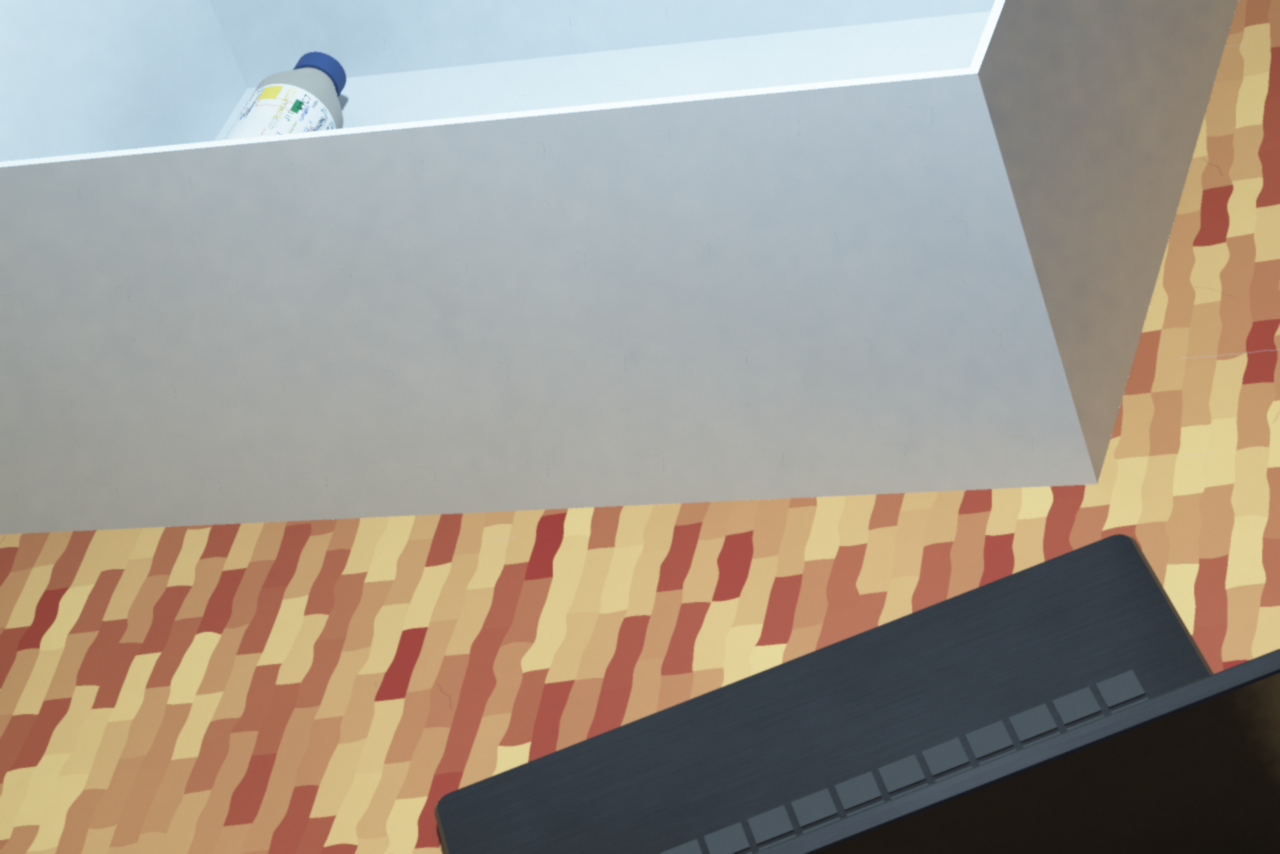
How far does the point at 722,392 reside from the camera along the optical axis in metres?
1.583

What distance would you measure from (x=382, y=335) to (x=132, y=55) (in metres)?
0.414

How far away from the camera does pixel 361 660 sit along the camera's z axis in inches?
63.60

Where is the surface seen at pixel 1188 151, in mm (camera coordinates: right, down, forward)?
(268, -135, 1725)

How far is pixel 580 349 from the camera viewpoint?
159.1cm

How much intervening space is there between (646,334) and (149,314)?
0.812ft

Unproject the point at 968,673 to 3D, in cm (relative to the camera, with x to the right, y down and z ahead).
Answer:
(13.6, 10.2, 146.4)

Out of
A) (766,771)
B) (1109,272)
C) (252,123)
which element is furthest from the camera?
(252,123)

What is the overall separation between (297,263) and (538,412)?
13.0 cm

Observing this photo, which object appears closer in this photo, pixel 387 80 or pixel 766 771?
pixel 766 771

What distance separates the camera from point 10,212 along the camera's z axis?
163.8cm

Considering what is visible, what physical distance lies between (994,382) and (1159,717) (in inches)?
15.56

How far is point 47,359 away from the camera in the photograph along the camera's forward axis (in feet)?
5.561

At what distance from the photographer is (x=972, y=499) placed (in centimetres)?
157.3

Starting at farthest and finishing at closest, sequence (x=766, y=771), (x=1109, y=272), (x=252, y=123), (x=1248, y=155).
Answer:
(x=252, y=123) → (x=1248, y=155) → (x=1109, y=272) → (x=766, y=771)

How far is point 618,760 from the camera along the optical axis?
1.487 metres

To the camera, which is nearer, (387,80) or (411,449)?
(411,449)

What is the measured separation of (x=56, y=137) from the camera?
74.37 inches

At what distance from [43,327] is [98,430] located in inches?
2.53

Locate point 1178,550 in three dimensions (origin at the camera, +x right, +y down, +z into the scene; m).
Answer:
(0.230, 0.053, 1.503)

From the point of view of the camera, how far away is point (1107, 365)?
1.578 metres

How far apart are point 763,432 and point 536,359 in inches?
4.28
